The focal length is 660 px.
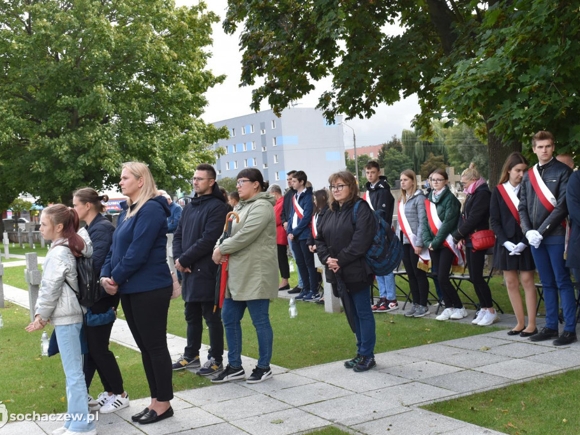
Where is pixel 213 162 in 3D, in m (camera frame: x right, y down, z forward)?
(-4.64, -3.35, 39.84)

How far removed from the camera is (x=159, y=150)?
31.4 metres

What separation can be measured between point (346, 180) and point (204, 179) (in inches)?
56.1

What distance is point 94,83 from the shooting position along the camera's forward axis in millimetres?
30682

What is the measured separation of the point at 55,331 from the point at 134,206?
3.79 ft

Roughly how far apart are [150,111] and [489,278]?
84.5ft

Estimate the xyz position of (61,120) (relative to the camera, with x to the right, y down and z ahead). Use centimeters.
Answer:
(-1043, -444, 3004)

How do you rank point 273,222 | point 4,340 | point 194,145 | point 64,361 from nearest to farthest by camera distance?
point 64,361, point 273,222, point 4,340, point 194,145

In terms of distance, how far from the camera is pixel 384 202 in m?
10.2

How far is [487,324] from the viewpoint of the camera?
27.9 feet

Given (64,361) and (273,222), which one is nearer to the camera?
(64,361)

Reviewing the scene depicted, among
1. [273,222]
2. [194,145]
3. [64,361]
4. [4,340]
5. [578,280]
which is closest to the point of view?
[64,361]

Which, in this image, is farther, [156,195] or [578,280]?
[578,280]

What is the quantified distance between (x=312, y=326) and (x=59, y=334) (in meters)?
4.66

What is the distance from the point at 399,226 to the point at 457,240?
1485mm

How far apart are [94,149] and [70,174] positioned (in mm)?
1579

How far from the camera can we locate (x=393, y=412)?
203 inches

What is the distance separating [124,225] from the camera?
5332mm

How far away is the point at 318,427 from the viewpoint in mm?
4904

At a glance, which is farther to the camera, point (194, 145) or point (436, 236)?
point (194, 145)

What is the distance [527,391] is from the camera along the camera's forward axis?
5.51 metres

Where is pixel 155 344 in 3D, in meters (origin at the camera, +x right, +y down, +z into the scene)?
(-1.09, 1.02, 5.30)

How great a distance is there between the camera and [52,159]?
30.2m
